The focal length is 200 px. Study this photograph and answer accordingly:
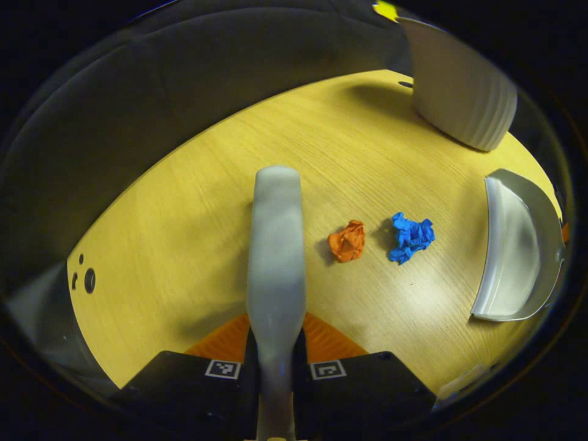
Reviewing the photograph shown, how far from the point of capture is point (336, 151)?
0.21 m

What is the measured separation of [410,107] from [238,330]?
41.3 centimetres

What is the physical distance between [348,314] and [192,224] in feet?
0.60

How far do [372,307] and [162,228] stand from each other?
0.789 feet

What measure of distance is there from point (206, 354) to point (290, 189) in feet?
0.42

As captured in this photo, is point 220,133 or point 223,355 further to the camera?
point 220,133

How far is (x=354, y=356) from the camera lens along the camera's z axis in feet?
0.23

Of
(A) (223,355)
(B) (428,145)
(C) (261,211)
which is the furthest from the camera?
(B) (428,145)

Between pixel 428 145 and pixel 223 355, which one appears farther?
pixel 428 145

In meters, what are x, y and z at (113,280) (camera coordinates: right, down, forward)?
(-0.246, 0.094, 0.171)

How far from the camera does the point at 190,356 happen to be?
0.06 m

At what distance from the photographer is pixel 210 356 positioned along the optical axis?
70mm

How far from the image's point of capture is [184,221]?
195mm

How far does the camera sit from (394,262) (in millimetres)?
153

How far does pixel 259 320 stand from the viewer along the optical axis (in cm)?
9.5

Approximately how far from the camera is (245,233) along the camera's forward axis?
180 millimetres

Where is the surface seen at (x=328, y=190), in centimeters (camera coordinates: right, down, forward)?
(3.5, -3.4, 19.0)

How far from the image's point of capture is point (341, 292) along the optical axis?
14.9cm

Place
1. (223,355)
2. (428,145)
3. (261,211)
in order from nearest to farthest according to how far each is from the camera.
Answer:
1. (223,355)
2. (261,211)
3. (428,145)

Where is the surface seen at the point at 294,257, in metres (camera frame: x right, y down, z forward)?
(0.000, 0.024, 0.112)

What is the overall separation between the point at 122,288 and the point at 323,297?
0.800ft

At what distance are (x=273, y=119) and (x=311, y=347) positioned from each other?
29.9 centimetres

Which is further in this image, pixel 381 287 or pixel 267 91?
pixel 267 91
